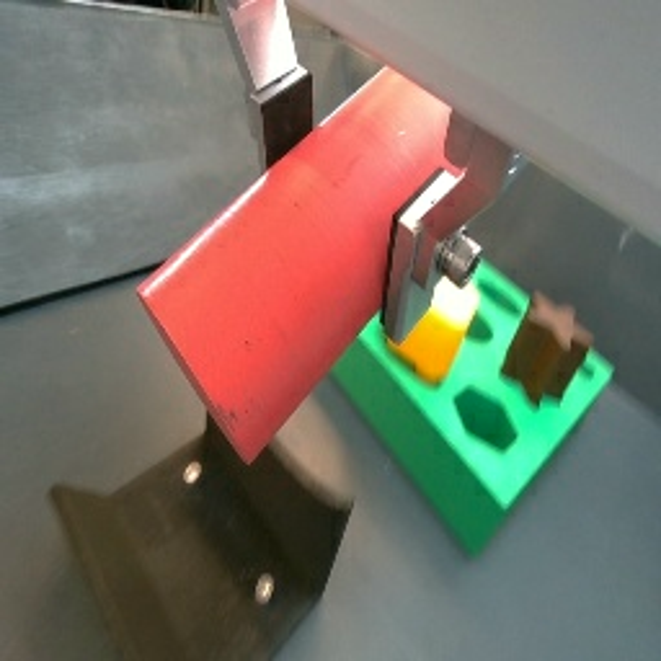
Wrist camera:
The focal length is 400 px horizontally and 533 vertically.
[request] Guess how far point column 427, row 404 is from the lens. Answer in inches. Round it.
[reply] 12 in
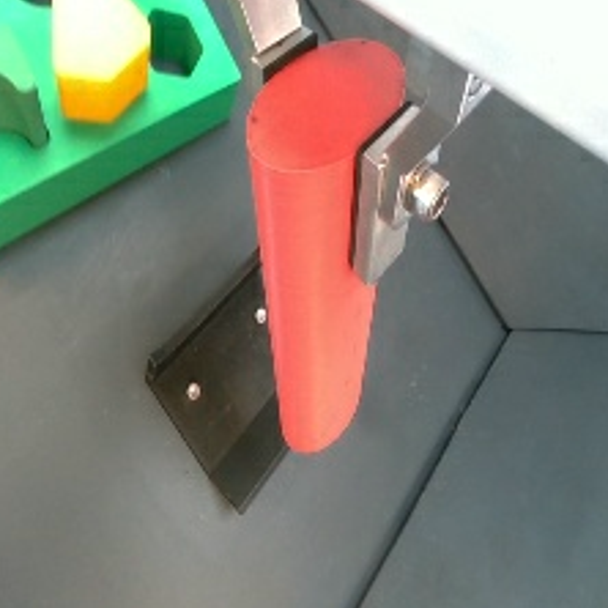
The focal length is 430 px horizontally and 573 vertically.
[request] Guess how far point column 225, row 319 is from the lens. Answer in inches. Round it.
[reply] 15 in
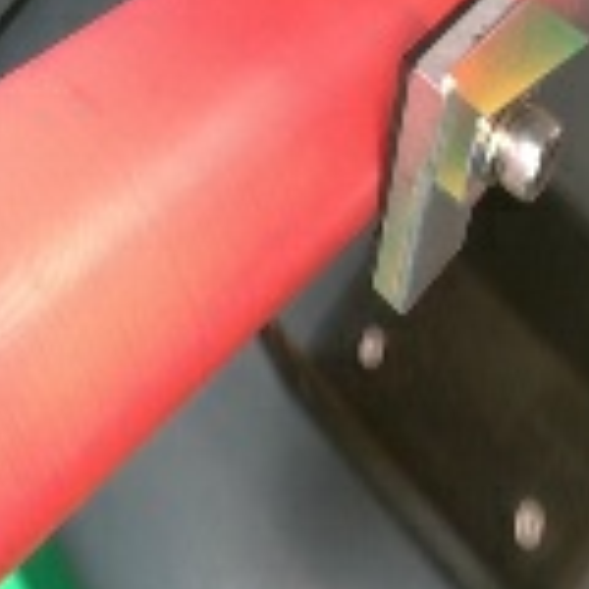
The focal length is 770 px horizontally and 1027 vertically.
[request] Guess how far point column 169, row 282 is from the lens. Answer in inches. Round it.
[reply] 4 in
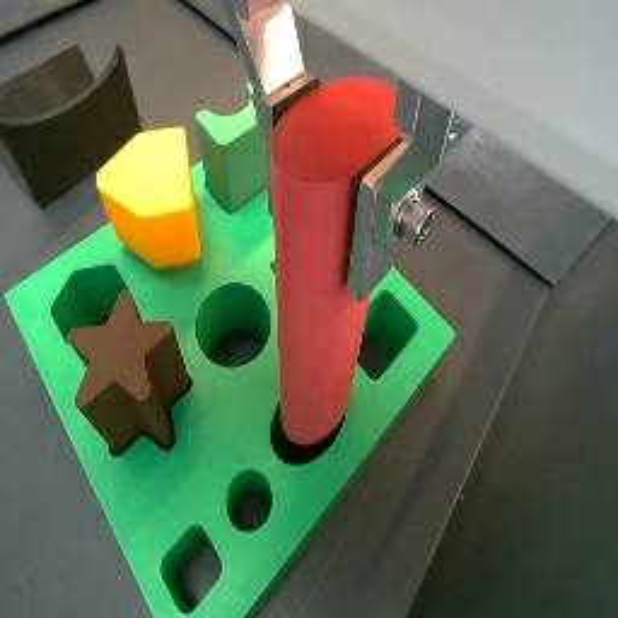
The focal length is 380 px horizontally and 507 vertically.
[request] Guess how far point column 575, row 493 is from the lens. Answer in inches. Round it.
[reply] 8 in
